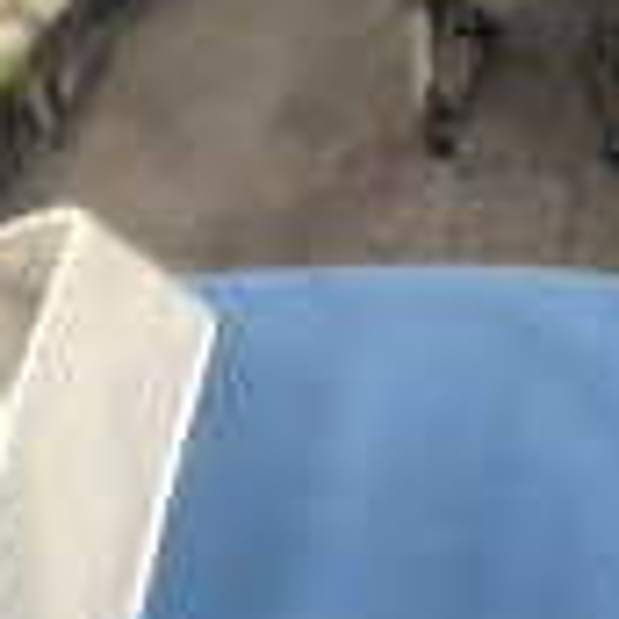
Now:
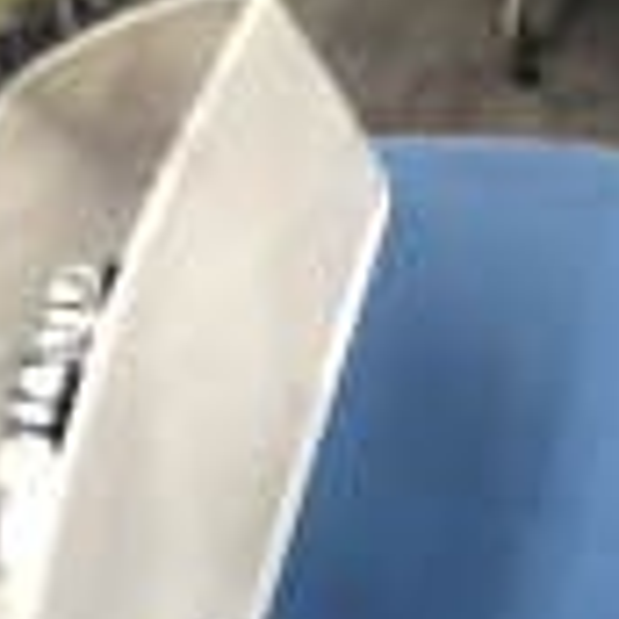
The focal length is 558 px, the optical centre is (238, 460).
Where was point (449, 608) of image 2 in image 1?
out of view
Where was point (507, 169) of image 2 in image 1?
[301, 298]
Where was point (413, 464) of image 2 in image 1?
[232, 520]
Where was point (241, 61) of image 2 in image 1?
[73, 280]
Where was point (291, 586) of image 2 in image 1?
[159, 609]
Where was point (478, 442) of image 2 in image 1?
[272, 503]
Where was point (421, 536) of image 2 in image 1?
[237, 570]
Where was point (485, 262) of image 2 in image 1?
[282, 372]
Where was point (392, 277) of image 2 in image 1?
[222, 387]
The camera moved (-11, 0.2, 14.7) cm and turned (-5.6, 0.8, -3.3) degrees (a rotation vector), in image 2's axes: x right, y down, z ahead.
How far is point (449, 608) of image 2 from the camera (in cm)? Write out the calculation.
Match in image 1: out of view, so can't triangulate
Depth by eye ≈ 28.0 cm
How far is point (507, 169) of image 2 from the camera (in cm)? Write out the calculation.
Match in image 1: (301, 298)
Lens distortion: too large to triangulate
Depth by eye ≈ 30.1 cm
